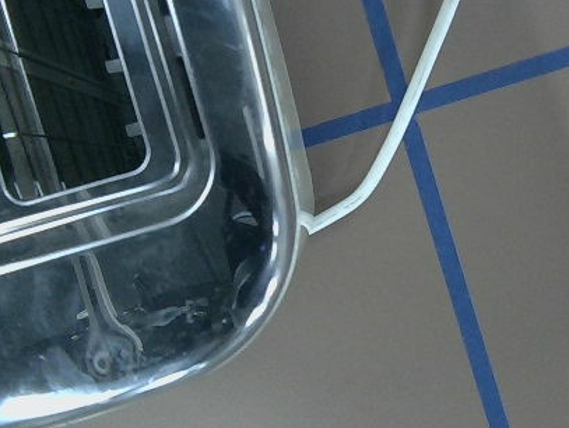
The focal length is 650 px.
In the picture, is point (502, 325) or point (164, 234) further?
point (502, 325)

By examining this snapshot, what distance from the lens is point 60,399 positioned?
170mm

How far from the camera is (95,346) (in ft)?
0.548

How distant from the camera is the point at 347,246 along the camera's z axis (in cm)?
34.9

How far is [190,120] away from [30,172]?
5.3cm

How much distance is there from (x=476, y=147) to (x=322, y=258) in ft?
0.330

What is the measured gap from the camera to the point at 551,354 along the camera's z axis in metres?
0.342

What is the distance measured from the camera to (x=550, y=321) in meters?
0.341

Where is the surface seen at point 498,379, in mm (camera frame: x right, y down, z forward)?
(115, 90, 346)

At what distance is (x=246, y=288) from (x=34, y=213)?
0.057m

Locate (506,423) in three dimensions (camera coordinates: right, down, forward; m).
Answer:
(0.120, 0.113, 0.346)

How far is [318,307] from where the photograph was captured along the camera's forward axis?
35.2 centimetres

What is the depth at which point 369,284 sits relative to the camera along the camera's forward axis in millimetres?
349

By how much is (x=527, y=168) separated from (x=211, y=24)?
0.230m

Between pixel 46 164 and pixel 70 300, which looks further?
pixel 46 164

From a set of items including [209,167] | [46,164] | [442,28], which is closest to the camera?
[209,167]

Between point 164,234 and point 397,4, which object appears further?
point 397,4

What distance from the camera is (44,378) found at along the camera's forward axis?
16.9cm

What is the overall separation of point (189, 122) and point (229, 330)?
0.176ft

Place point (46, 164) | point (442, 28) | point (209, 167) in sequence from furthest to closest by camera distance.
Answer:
point (442, 28)
point (46, 164)
point (209, 167)

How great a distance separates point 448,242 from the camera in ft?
1.127

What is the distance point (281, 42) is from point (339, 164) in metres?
0.071

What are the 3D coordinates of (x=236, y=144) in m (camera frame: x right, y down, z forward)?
(-0.012, -0.017, 0.162)
